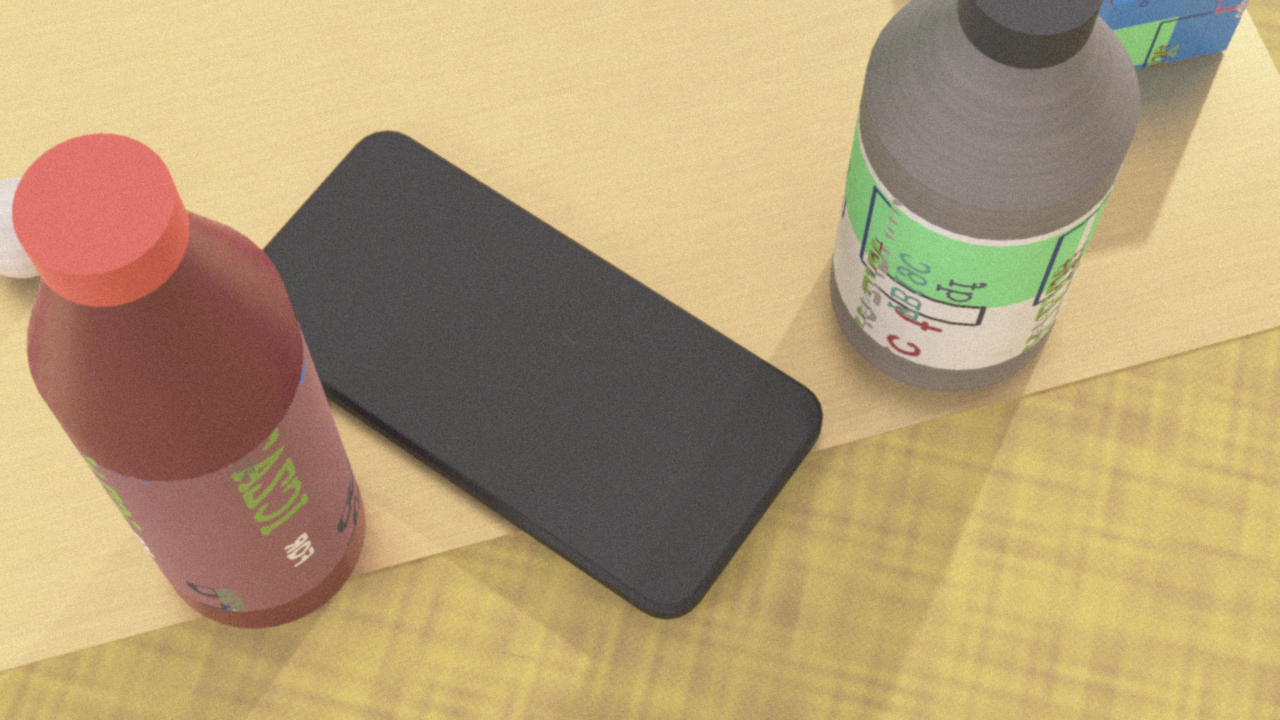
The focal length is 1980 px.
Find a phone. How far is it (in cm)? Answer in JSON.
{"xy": [539, 373], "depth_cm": 53.6}
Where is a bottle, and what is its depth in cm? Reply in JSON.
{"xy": [186, 385], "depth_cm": 39.5}
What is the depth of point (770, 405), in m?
0.532
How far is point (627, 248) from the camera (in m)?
0.561
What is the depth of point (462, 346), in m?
0.540
